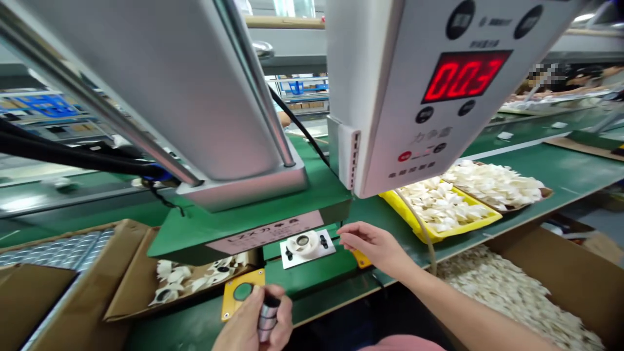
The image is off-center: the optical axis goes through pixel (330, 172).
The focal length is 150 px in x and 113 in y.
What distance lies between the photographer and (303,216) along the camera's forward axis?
10.2 centimetres

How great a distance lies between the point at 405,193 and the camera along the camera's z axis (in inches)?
17.87

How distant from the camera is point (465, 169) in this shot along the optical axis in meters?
0.48

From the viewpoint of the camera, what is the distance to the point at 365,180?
0.10 metres

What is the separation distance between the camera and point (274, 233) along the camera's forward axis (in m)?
0.11

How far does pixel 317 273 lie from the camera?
277 mm

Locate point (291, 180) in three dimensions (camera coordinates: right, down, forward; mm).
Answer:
(-27, 7, 108)

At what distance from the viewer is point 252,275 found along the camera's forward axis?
0.28m

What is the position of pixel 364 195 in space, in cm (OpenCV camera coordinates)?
(2.5, 2.2, 11.1)

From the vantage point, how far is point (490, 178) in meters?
0.43

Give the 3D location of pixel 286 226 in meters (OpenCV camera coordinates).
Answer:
(-0.029, 0.049, 0.104)

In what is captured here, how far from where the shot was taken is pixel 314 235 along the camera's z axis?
11.30 inches
